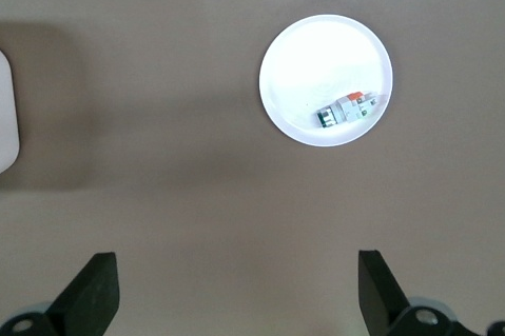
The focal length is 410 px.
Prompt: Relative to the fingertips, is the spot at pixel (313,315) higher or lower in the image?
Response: The spot at pixel (313,315) is lower in the image.

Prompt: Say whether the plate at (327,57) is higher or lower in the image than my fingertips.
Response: The plate at (327,57) is higher in the image.

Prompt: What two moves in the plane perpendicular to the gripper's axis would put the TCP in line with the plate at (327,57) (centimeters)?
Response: You'd move 10.3 cm right and 8.4 cm up.

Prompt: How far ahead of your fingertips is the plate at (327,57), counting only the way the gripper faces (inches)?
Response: 16.7 in along the approach axis.

